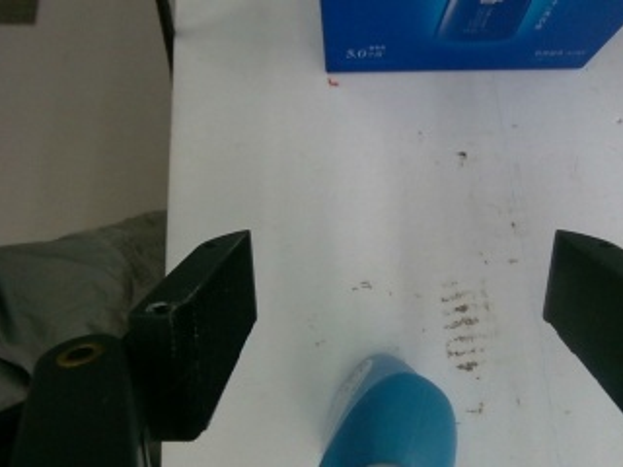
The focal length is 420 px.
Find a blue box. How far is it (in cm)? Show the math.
Location: (384, 34)
Opposite edges: (324, 35), (610, 35)
Size in the image = 610 - 324 = 286 px
Actual size ≈ 24.1 cm
Depth = focal length × actual size / size in the image = 420 × 24.1 / 286 = 35.4 cm
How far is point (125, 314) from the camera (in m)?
0.425
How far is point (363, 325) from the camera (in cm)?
33.9
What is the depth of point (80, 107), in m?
1.098
